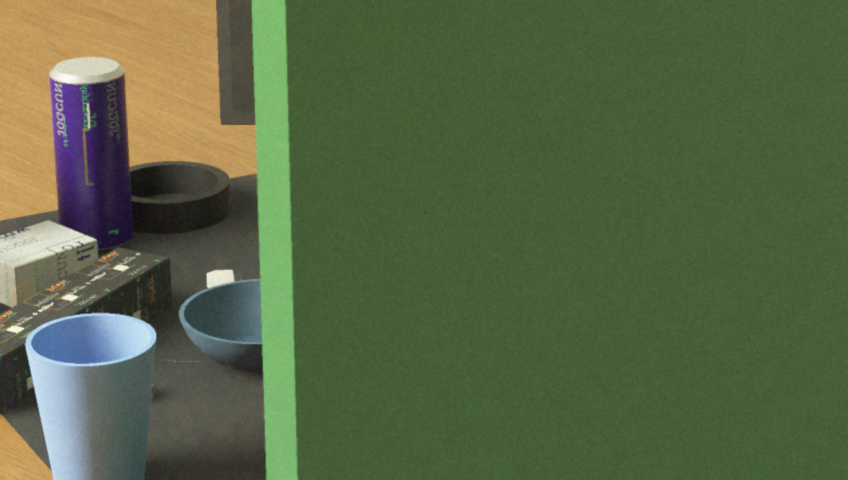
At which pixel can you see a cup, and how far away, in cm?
(95,395), 127.3 cm

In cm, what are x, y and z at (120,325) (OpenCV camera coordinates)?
(-17.5, 4.9, 132.7)

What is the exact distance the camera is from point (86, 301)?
148.4 cm

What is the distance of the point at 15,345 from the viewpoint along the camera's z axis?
1420mm

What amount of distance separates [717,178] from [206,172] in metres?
0.802

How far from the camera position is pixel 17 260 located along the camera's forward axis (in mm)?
1561

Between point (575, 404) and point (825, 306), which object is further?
point (825, 306)

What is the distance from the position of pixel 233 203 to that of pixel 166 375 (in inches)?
12.26

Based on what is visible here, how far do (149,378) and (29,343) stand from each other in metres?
0.070

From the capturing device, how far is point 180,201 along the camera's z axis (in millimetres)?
1690

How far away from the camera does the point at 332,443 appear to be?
0.898 metres

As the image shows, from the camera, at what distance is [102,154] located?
1.629 m

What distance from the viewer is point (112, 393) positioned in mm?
1275

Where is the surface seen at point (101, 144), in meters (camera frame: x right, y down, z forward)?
(-0.228, -0.068, 1.627)

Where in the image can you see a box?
(40, 259)

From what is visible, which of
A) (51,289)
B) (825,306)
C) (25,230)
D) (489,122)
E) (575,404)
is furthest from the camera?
(25,230)

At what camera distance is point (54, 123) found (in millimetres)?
1633

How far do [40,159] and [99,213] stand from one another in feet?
0.736

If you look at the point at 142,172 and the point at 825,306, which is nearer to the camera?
the point at 825,306
